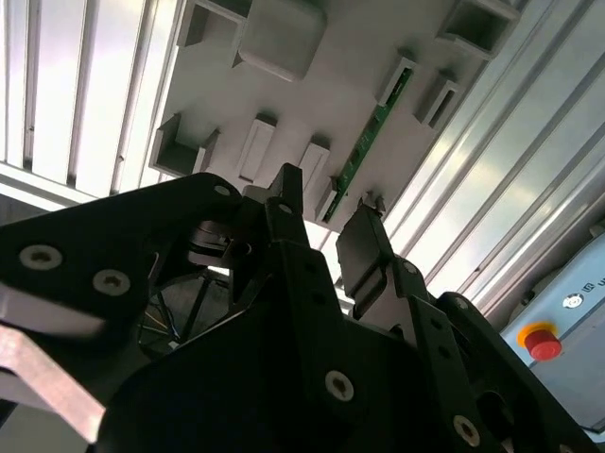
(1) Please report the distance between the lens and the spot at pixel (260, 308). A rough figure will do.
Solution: 84 mm
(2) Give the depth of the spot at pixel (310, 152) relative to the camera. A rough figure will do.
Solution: 303 mm
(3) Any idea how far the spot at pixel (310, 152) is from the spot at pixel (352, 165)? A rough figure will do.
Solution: 35 mm
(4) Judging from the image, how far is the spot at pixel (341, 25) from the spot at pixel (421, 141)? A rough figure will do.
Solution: 108 mm
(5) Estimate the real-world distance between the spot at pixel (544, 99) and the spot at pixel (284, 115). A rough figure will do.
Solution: 203 mm
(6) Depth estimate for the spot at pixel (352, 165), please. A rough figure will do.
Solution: 302 mm
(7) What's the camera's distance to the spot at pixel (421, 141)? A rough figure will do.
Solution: 304 mm
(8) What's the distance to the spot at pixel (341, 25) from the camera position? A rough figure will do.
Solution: 263 mm
